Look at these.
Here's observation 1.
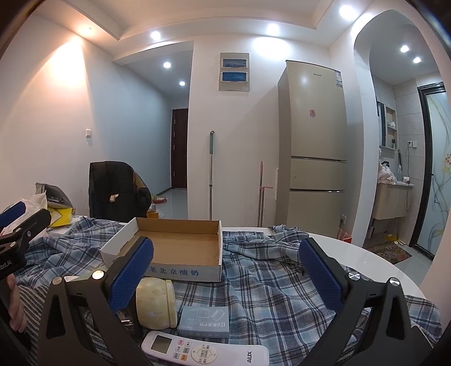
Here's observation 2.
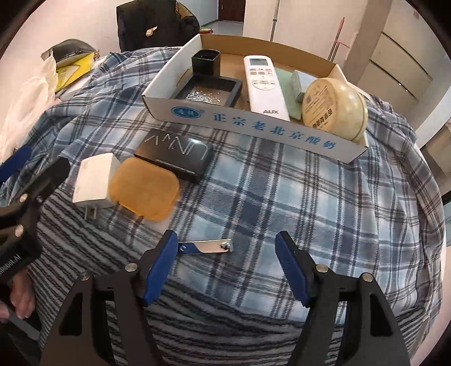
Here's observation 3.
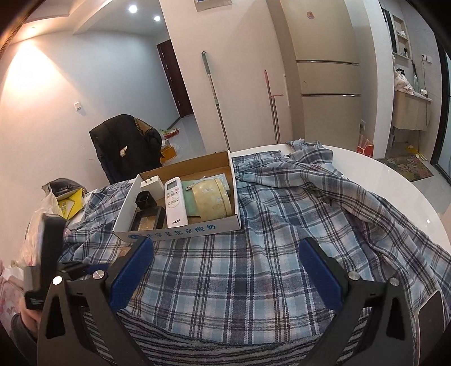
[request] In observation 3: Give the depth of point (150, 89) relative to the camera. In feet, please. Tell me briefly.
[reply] Point (150, 89) appears at a camera distance of 9.4 ft.
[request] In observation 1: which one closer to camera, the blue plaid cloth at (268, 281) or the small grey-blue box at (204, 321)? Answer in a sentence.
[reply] Measured from the camera, the closer of the blue plaid cloth at (268, 281) and the small grey-blue box at (204, 321) is the small grey-blue box.
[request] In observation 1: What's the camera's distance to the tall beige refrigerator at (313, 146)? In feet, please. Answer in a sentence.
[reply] Looking through the camera, the tall beige refrigerator at (313, 146) is about 3.8 ft away.
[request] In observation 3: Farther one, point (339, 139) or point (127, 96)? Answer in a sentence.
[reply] Seen from the camera, of point (339, 139) and point (127, 96) the further one is point (127, 96).
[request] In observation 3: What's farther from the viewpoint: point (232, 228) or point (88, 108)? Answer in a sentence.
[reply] Out of point (232, 228) and point (88, 108), the one further from the camera is point (88, 108).
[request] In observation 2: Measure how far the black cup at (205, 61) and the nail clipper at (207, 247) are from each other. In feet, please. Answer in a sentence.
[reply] The real-world distance between the black cup at (205, 61) and the nail clipper at (207, 247) is approximately 0.7 ft.
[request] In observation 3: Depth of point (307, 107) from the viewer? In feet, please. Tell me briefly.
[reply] The depth of point (307, 107) is 3.3 ft.
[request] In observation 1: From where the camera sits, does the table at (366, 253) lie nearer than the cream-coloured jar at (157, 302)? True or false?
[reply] False.
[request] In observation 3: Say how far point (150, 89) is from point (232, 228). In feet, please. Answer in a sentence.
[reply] The direct distance between point (150, 89) and point (232, 228) works out to 12.0 ft.
